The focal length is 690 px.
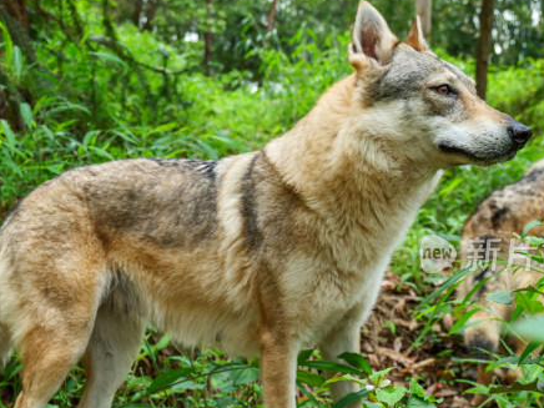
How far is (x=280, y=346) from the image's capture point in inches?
128

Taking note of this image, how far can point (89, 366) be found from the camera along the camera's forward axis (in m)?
3.70

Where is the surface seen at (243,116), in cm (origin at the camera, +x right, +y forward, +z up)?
(-32, 781, 97)

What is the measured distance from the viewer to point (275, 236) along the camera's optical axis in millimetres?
3352

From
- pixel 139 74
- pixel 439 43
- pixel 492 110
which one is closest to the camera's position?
pixel 492 110

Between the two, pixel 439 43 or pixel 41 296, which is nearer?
pixel 41 296

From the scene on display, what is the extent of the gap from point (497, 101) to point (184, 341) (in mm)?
7871

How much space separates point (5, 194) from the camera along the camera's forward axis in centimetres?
459

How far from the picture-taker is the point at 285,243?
333cm

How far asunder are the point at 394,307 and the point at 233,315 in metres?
2.32

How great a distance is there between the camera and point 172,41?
1745cm

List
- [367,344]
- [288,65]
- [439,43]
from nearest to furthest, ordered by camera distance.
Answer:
[367,344], [288,65], [439,43]

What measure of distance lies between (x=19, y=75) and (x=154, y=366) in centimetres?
237

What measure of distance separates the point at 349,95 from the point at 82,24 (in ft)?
11.6

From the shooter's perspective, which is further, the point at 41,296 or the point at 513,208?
the point at 513,208

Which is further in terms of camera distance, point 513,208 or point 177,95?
point 177,95

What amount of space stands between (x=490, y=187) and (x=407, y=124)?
14.1 ft

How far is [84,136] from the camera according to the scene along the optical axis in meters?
5.48

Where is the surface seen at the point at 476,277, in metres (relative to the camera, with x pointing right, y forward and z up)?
(1.43, 5.03, -0.53)

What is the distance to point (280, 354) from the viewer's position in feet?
10.6

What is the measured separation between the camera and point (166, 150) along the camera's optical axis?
5385mm

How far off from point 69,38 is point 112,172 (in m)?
2.59

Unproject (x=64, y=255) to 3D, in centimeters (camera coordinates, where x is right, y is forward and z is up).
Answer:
(-107, 345, -26)
